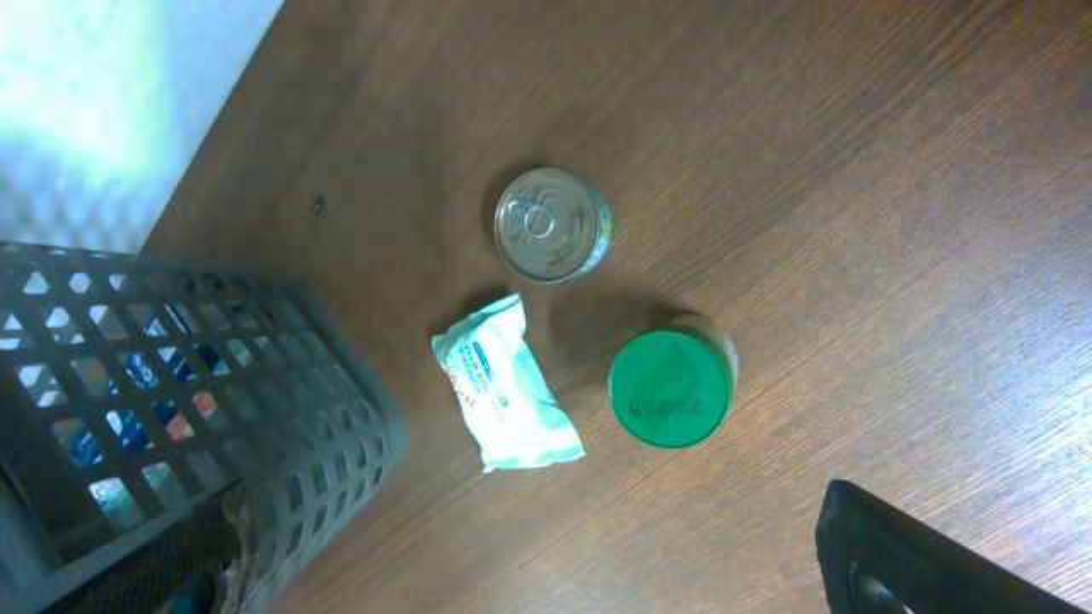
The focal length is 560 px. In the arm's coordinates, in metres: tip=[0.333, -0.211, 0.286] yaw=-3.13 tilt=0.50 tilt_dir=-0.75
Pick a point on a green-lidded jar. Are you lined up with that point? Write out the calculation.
Green-lidded jar: at (673, 381)
Where the gripper would land: (694, 337)
Offset right in the image ≈ -0.010 m
Offset up in the image ≈ -0.024 m
Image right, in the arm's axes = (cos(yaw), sin(yaw)) = (cos(-3.13), sin(-3.13)) = (-1.000, -0.012)
Image up, in the arm's axes = (-sin(yaw), cos(yaw)) = (0.012, -1.000)
Move = offset right × image right + offset up × image up = -0.010 × (-1.000, -0.012) + (-0.024) × (0.012, -1.000) = (0.010, 0.024) m
Goal = tip + move = (0.333, -0.211) + (0.010, 0.024) = (0.343, -0.187) m
Length of the move = √(0.010² + 0.024²) = 0.026 m
Lined up (within 0.02 m)? 0.026 ≥ 0.02, so no
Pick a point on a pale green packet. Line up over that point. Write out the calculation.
Pale green packet: at (517, 420)
Where the gripper would land: (694, 337)
Offset right in the image ≈ -0.121 m
Offset up in the image ≈ -0.072 m
Image right, in the arm's axes = (cos(yaw), sin(yaw)) = (cos(-3.13), sin(-3.13)) = (-1.000, -0.012)
Image up, in the arm's axes = (-sin(yaw), cos(yaw)) = (0.012, -1.000)
Move = offset right × image right + offset up × image up = -0.121 × (-1.000, -0.012) + (-0.072) × (0.012, -1.000) = (0.120, 0.073) m
Goal = tip + move = (0.333, -0.211) + (0.120, 0.073) = (0.453, -0.138) m
Length of the move = √(0.120² + 0.073²) = 0.140 m
Lined up already (within 0.02 m)? 0.140 ≥ 0.02, so no
